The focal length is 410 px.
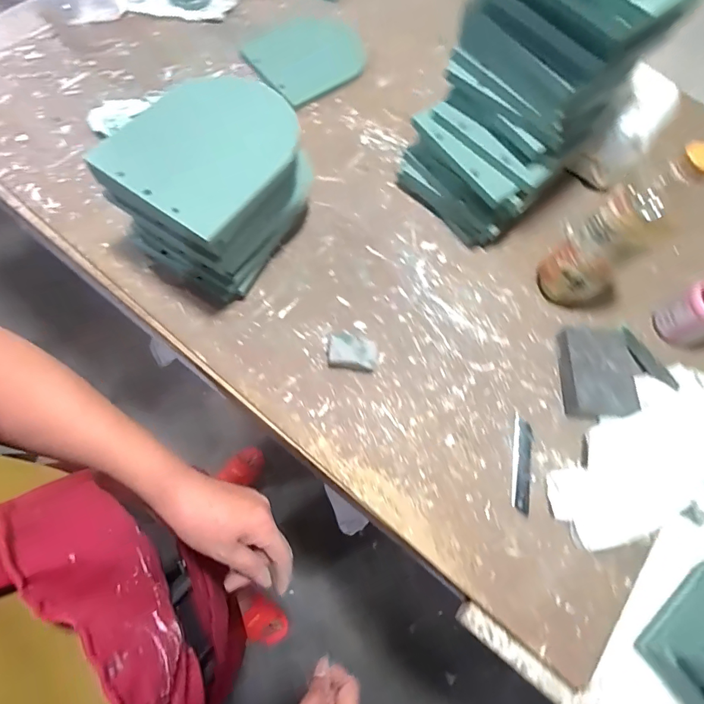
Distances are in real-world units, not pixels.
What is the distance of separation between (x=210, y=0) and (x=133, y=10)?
128 millimetres

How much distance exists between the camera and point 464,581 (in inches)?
15.65

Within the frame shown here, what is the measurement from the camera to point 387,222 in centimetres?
54.5

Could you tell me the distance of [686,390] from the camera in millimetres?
459

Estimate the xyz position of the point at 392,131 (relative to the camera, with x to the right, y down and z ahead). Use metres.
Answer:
(0.060, -0.331, 0.608)

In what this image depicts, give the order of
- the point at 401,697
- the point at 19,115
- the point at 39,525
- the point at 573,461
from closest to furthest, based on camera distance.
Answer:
the point at 39,525 → the point at 573,461 → the point at 19,115 → the point at 401,697

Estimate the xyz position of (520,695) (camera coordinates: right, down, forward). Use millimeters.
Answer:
(439, 896, 1057)

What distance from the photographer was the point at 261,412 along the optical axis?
1.447 ft

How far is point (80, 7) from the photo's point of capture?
2.113ft

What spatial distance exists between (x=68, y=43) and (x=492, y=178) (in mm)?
726

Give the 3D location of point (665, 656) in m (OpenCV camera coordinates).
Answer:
(0.290, 0.282, 0.376)

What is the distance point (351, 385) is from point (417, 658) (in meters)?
1.084

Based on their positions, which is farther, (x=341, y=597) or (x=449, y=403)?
(x=341, y=597)

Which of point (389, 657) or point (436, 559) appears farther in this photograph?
point (389, 657)

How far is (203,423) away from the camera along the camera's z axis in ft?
4.257

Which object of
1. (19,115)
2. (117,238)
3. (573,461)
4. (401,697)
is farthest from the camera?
(401,697)

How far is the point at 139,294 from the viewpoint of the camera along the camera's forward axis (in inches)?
19.05

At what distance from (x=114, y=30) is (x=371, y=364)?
2.339ft

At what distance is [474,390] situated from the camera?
1.533 ft

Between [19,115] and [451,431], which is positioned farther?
[19,115]

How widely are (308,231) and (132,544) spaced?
1.314ft

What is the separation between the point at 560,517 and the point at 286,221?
0.436 m

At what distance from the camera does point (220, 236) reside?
35.5 cm
